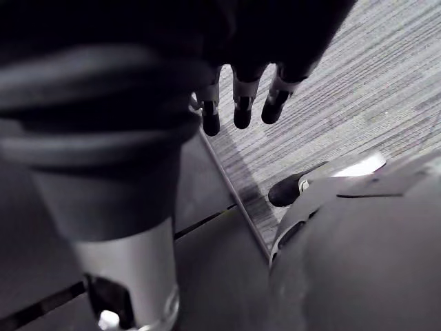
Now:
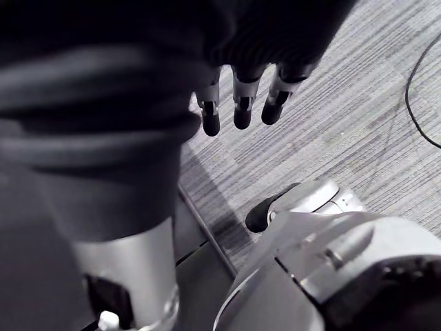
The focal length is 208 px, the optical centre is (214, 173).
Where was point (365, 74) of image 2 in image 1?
[421, 49]
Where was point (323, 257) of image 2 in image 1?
moved
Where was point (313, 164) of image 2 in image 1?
[349, 143]
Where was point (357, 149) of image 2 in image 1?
[401, 131]
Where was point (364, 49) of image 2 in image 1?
[422, 22]
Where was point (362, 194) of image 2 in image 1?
hidden
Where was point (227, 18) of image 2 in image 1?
on the gripper
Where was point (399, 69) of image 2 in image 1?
out of view
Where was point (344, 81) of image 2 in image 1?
[396, 54]
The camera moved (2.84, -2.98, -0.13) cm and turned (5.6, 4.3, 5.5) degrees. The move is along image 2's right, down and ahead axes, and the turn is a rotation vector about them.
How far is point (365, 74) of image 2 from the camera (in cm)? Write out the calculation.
Same point in image 1: (421, 49)
Lens distortion: too large to triangulate
Depth by eye ≈ 55.3 cm
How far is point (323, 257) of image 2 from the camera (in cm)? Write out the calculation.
Same point in image 1: it moved, so can't triangulate
Depth by eye ≈ 9.4 cm
